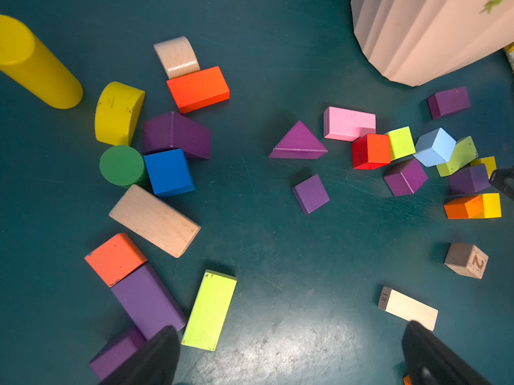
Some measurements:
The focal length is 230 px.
Is this statement true or false: the purple brick at <142, 294> is not to the right of the cube at <436, 143>?
true
Hit the purple brick at <142, 294> sideways toward the nearest side edge of the frame. Which way is that, right or left?
left
Looking at this photo directly, which side of the picture is the cube at <436, 143> on, right or left?
right
